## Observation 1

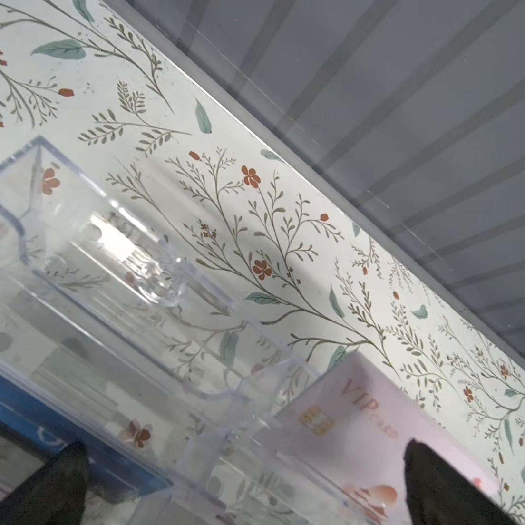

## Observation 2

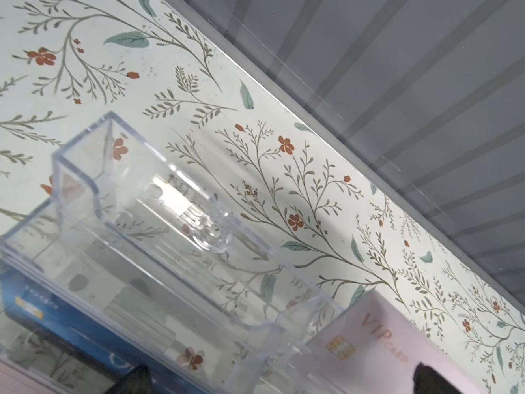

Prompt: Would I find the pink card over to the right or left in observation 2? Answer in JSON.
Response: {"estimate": "right"}

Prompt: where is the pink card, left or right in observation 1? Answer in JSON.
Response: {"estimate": "right"}

